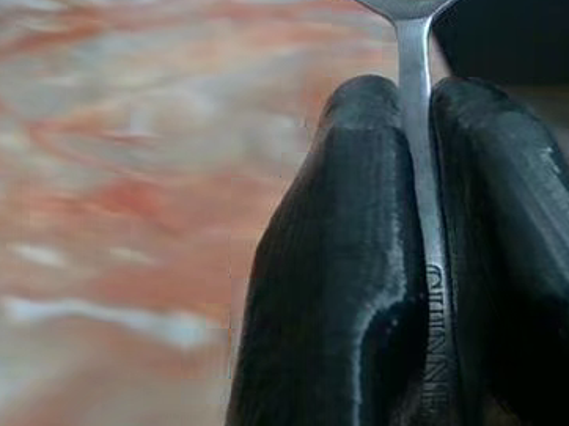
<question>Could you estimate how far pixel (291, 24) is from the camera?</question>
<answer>about 411 millimetres</answer>
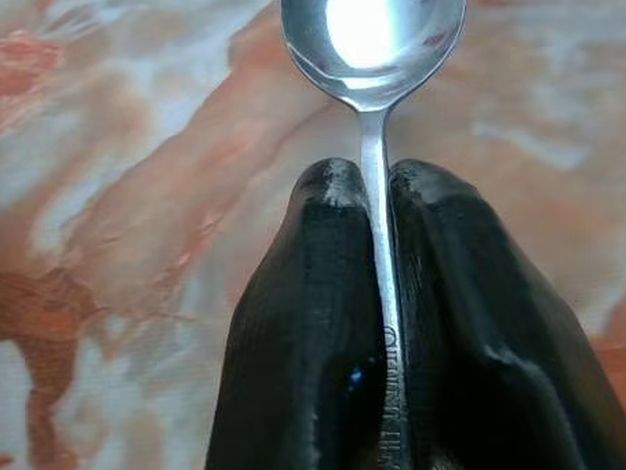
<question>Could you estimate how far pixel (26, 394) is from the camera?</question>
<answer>about 118 millimetres</answer>
